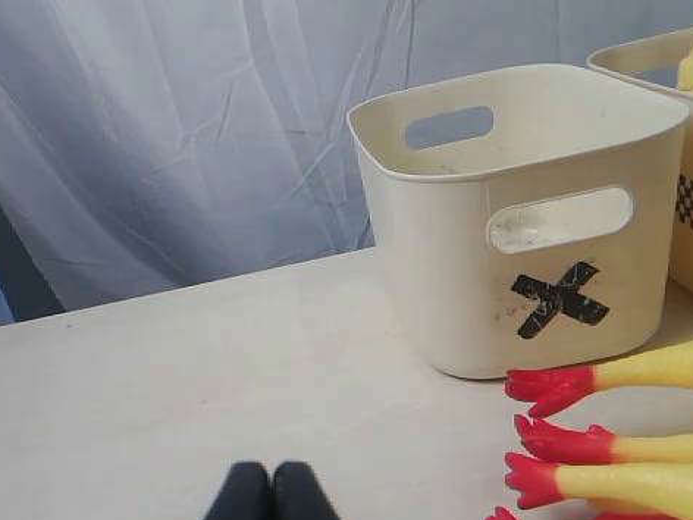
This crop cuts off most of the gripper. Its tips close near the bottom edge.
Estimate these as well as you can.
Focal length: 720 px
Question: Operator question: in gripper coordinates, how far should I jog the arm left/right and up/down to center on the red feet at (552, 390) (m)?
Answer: right: 0.129; down: 0.074

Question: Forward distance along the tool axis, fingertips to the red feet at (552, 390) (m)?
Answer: 0.197

